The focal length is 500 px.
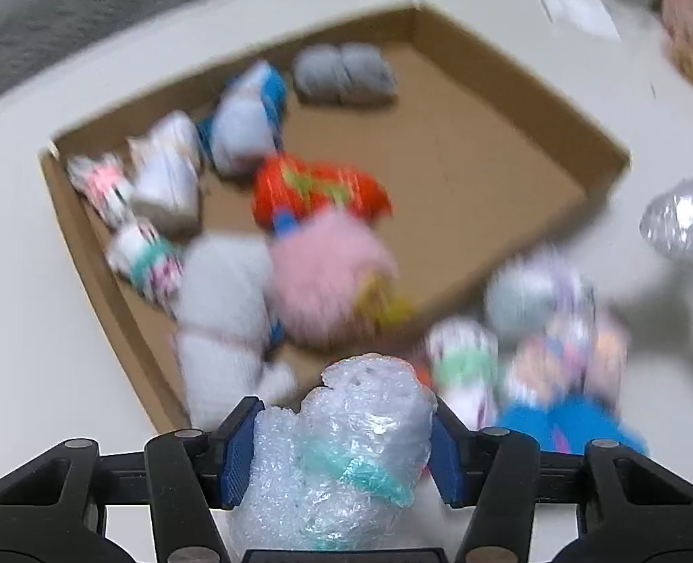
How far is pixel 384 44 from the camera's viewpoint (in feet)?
1.274

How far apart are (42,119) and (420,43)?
1.036 feet

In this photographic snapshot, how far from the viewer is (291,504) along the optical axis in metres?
0.113

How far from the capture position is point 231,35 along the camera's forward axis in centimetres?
40.1

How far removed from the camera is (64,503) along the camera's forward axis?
0.069 m

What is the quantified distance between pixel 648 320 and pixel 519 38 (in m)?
0.304

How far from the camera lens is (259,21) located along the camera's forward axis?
41.5cm

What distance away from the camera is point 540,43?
437 mm

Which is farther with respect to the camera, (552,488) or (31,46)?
(31,46)

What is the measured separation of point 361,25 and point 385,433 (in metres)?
0.338

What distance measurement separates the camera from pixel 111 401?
233mm

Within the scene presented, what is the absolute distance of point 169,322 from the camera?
0.258 metres

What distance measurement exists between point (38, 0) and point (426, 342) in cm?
89.2

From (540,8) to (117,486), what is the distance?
57.7cm

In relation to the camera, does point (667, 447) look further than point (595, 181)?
No

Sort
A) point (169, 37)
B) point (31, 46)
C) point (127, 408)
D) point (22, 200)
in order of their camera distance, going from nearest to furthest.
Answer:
point (127, 408)
point (22, 200)
point (169, 37)
point (31, 46)

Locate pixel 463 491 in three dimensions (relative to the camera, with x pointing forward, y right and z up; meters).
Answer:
(0.100, 0.025, -0.044)

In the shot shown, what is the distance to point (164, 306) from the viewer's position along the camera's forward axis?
0.258 metres

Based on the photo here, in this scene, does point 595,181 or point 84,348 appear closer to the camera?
point 84,348

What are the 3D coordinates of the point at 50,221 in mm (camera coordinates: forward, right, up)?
(293, -192, 40)

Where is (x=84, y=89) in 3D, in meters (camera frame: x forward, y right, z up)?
(0.363, -0.216, 0.159)

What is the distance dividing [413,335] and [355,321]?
0.036 meters

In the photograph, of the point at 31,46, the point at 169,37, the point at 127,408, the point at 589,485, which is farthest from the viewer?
the point at 31,46
